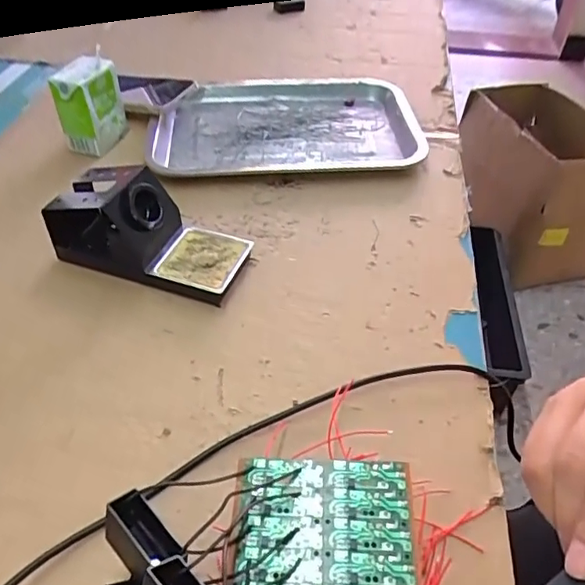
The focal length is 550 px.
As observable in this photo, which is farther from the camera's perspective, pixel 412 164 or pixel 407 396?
pixel 412 164

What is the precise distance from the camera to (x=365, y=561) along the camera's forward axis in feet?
0.896

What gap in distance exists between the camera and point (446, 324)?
1.477ft

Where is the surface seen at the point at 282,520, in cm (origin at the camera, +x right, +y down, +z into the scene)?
(-0.5, 11.9, 28.8)

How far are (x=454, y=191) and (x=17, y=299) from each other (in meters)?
0.439

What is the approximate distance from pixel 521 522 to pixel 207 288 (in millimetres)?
362

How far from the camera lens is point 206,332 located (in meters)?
0.437

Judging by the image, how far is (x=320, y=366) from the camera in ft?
1.384

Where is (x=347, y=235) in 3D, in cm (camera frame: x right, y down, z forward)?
(5.3, -5.4, 52.4)

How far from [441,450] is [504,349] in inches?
36.28

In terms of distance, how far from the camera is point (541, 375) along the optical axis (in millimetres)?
1347

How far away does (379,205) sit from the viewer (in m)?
0.547

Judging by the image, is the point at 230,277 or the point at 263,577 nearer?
the point at 263,577

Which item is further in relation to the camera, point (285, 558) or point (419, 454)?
point (419, 454)

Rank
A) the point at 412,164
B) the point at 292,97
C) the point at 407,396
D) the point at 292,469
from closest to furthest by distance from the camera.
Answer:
the point at 292,469
the point at 407,396
the point at 412,164
the point at 292,97

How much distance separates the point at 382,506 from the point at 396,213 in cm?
32.4

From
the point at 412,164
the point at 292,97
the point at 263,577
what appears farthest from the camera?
the point at 292,97

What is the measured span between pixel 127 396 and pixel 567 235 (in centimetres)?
137.8

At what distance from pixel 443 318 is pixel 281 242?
6.48 inches

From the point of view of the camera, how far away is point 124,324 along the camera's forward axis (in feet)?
1.453

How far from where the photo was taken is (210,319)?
0.448 m

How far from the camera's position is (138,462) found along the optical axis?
36.2 cm

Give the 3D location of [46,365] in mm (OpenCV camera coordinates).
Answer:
(-190, 57, 425)
